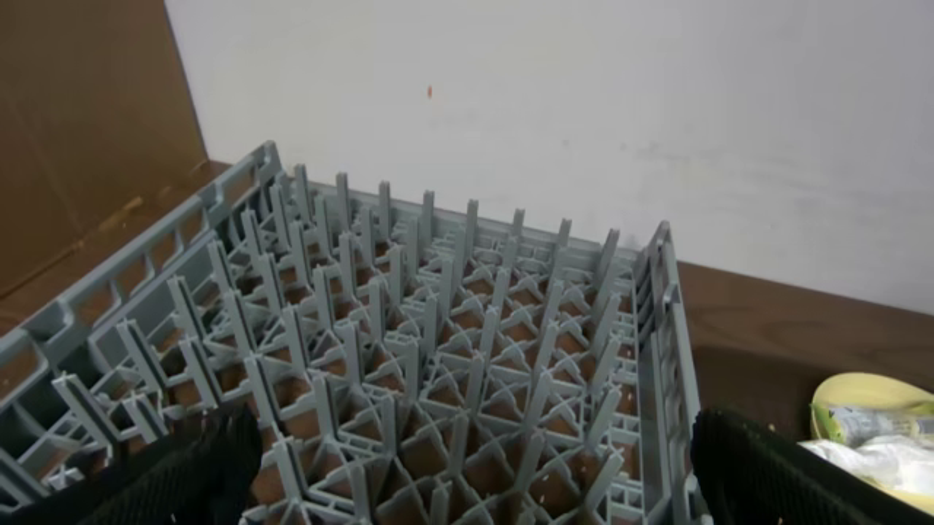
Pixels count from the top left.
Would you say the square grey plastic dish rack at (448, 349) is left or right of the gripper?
left
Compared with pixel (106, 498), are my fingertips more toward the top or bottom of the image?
top
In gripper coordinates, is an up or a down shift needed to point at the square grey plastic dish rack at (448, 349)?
down
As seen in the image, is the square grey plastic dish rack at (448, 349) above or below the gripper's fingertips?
above
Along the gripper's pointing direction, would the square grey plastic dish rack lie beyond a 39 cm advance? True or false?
false
